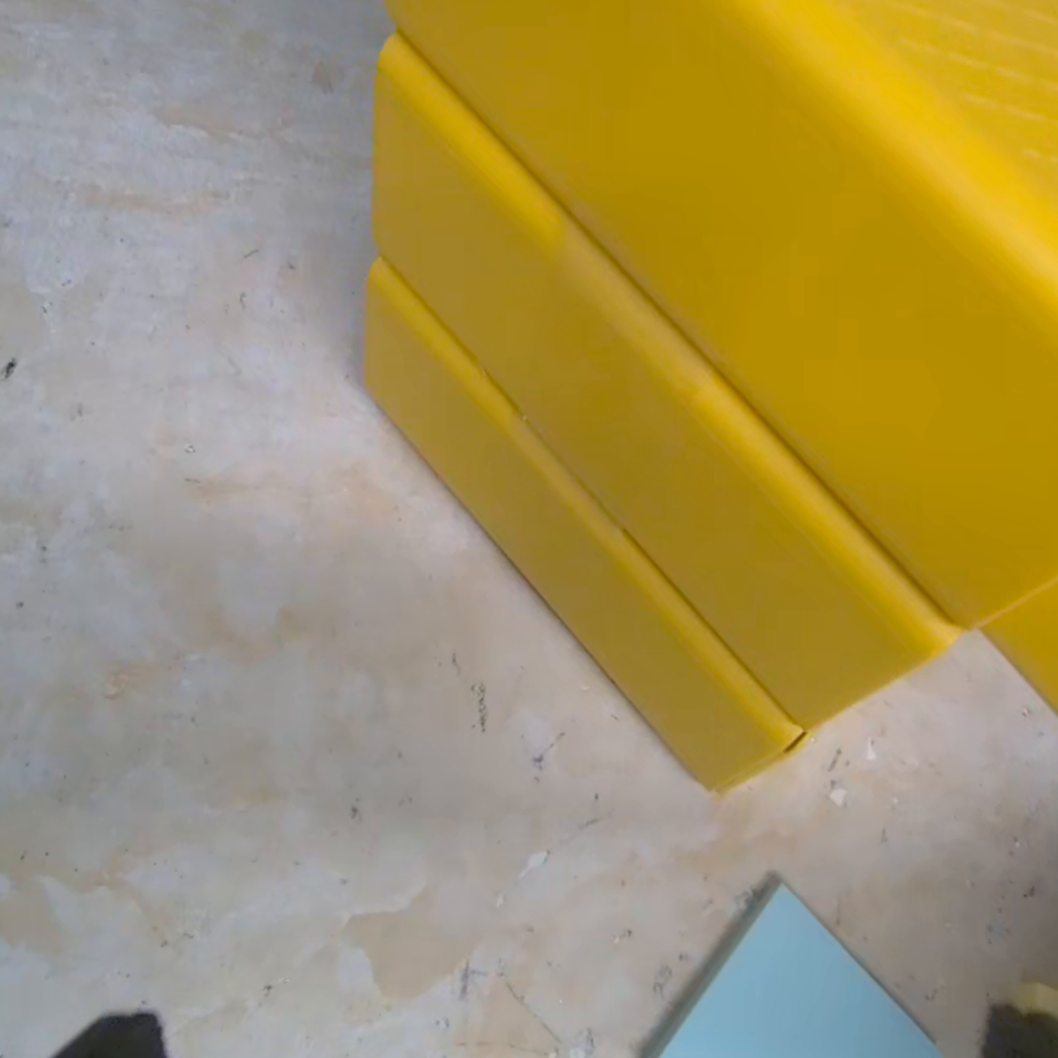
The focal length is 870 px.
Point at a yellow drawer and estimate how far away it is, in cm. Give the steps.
Pixel: (765, 554)
Edges: (376, 140), (882, 683)
Apparent span = √((882 − 376)² + (683 − 140)²) = 742 px
Physical span ≈ 19.0 cm
Distance = focal length × physical span / apparent span = 870 × 19.0 / 742 = 22.3 cm
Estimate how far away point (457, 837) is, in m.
0.296
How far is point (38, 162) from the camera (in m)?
0.364
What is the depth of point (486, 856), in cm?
29.5
